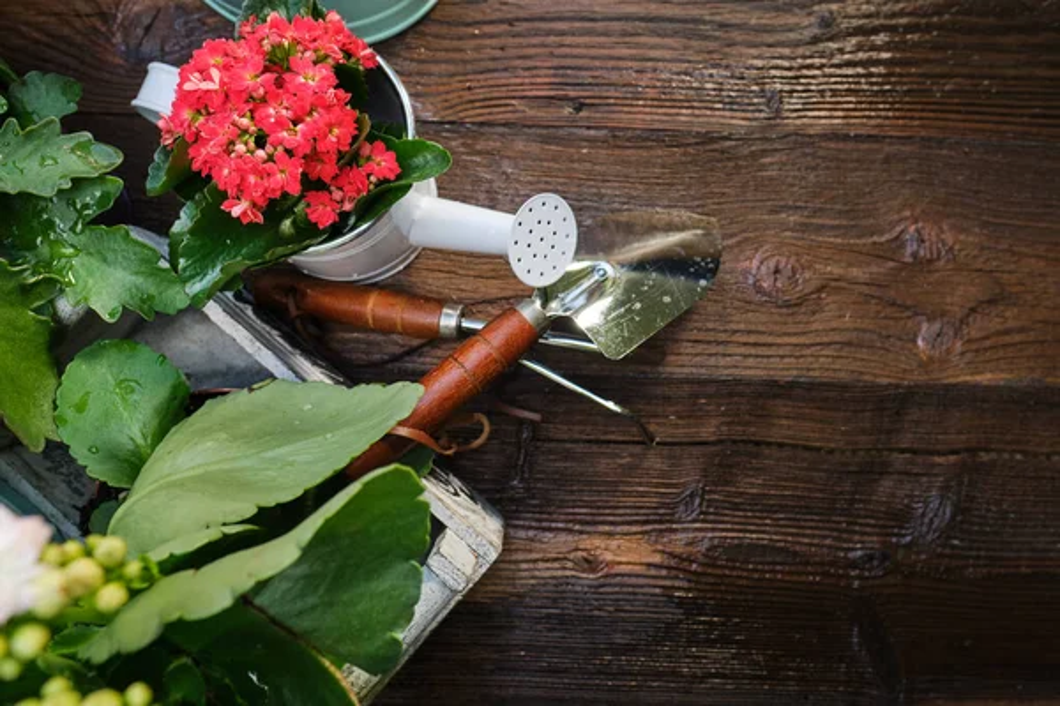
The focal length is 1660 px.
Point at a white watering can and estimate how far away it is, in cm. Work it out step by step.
Pixel: (416, 210)
Edge pixels: (133, 105), (567, 263)
Apparent size = √((567 − 133)² + (263 − 105)²) = 462 px
Real size ≈ 24.3 cm
Depth = focal length × real size / apparent size = 1660 × 24.3 / 462 = 87.3 cm
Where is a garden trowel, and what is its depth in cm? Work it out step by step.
Pixel: (587, 293)
Edge pixels: (347, 470), (714, 223)
Apparent size = √((714 − 347)² + (470 − 223)²) = 442 px
Real size ≈ 25.0 cm
Depth = focal length × real size / apparent size = 1660 × 25.0 / 442 = 93.9 cm
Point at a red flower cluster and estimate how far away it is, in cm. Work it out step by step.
Pixel: (278, 119)
Edge pixels: (198, 50), (366, 193)
Apparent size = √((366 − 198)² + (193 − 50)²) = 221 px
Real size ≈ 10.4 cm
Depth = focal length × real size / apparent size = 1660 × 10.4 / 221 = 78.1 cm
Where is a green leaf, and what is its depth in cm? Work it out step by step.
Pixel: (237, 572)
Edge pixels: (78, 653), (414, 473)
Apparent size = √((414 − 78)² + (653 − 473)²) = 381 px
Real size ≈ 14.8 cm
Depth = focal length × real size / apparent size = 1660 × 14.8 / 381 = 64.5 cm
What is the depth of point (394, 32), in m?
0.949
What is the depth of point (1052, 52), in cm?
97.8
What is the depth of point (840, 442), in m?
0.984
